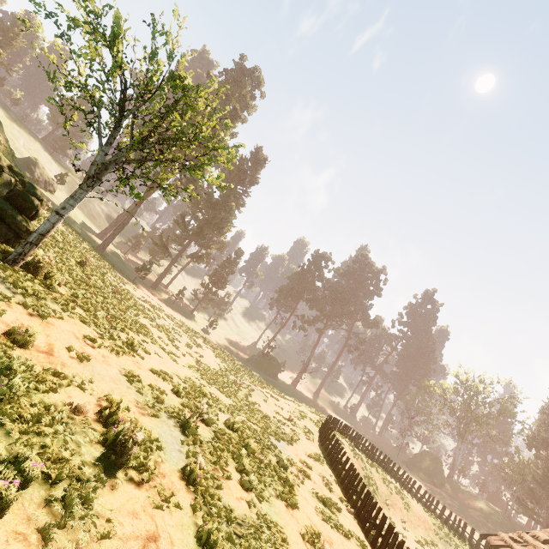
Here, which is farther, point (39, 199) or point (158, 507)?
point (39, 199)

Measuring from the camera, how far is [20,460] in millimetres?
3859

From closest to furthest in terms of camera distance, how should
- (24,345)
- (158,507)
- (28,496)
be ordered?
(28,496) → (158,507) → (24,345)

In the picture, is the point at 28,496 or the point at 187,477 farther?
the point at 187,477

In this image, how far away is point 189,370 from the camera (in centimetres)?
1812

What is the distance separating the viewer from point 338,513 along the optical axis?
10.9 metres

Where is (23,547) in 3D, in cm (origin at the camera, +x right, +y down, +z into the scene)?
(-295, 321, 323)

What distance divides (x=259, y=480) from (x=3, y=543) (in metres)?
7.05

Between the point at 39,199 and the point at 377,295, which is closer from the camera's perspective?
the point at 39,199

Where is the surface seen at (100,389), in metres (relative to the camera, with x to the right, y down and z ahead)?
(-4.66, 3.07, 7.37)

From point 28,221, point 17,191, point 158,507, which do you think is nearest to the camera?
point 158,507

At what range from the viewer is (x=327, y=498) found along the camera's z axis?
11.4 metres

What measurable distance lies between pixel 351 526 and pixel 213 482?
7901mm

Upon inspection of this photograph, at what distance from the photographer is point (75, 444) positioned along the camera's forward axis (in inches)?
198

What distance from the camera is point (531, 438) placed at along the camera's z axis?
46.4 m

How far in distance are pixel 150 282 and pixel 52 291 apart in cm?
4179

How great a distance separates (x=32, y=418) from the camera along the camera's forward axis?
4.77m

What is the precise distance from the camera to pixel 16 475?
383cm

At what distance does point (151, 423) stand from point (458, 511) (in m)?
54.8

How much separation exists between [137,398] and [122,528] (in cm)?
439

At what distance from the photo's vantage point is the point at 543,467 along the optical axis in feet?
133

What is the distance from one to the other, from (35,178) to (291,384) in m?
56.1

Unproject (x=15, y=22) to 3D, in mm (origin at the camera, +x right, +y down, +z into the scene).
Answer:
(-47198, -45945, 50094)
